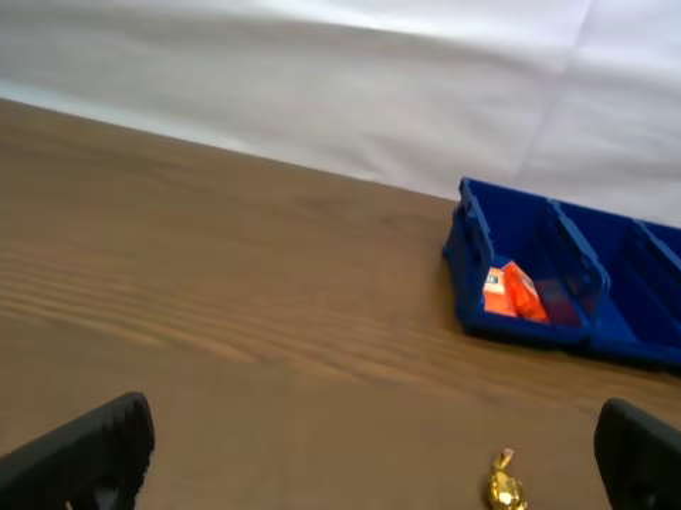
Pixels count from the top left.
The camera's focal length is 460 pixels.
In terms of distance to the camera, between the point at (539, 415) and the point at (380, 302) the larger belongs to the point at (380, 302).
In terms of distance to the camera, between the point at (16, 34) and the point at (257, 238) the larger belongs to the point at (16, 34).
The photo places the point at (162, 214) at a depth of 454 mm.
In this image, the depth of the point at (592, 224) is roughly 484 mm.
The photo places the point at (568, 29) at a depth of 491 mm.
